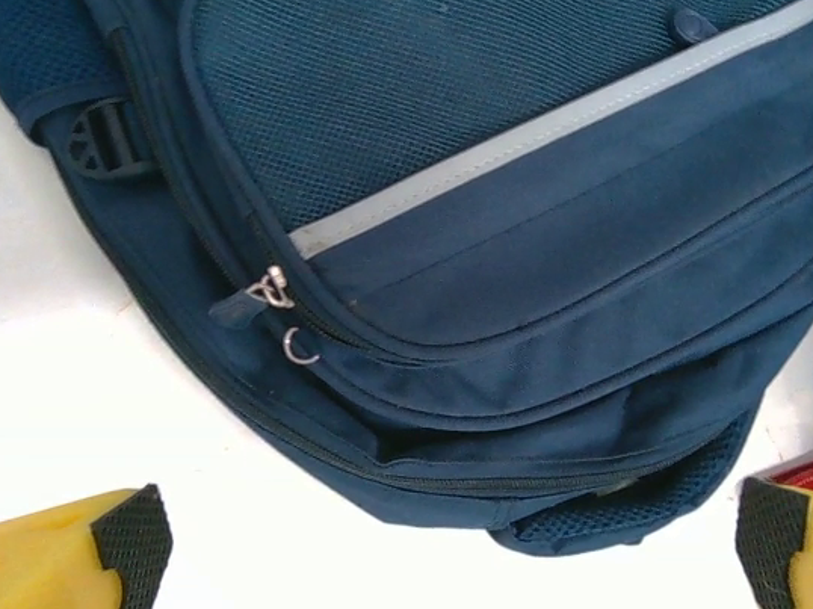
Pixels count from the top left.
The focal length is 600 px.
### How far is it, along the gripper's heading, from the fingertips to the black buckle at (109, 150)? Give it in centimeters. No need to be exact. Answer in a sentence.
Moving straight along its axis, the tool tip reaches the level of the black buckle at (109, 150) after 15 cm.

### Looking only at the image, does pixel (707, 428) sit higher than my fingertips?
Yes.

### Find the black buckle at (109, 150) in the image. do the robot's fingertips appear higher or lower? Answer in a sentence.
The robot's fingertips are lower in the image.

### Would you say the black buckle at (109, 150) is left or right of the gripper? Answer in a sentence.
To bring the tool in line with the black buckle at (109, 150), nudge it left.

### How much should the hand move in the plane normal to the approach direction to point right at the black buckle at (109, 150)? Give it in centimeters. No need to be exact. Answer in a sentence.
To line the gripper up with the black buckle at (109, 150) in its own frame, it should move 13 cm to the left and 3 cm up.

